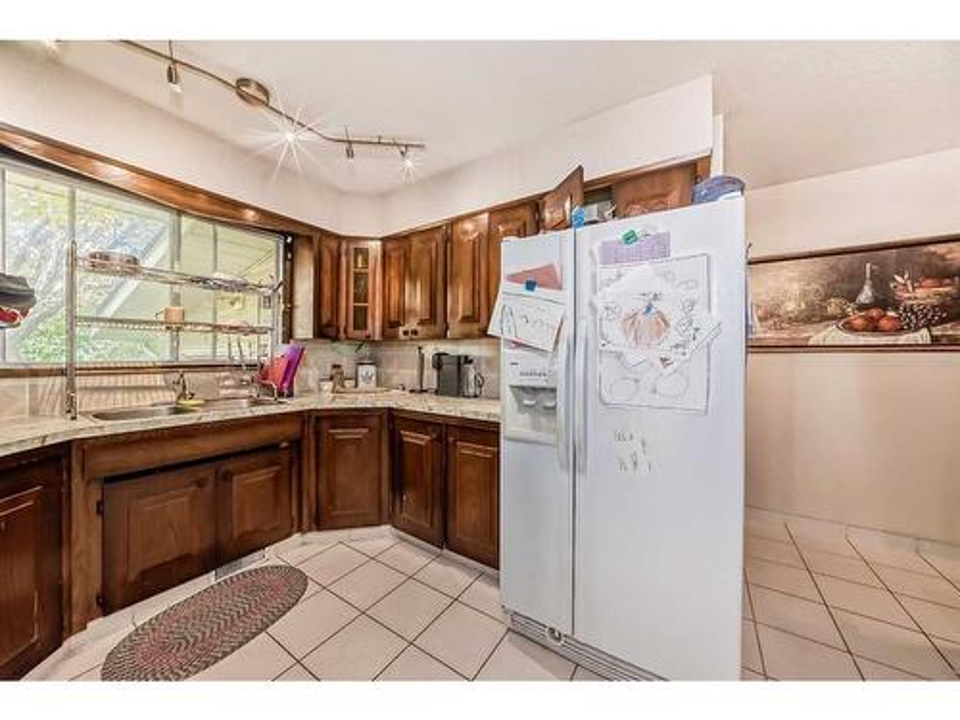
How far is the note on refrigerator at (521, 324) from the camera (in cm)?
153.8
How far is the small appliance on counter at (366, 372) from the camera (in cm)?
313.1
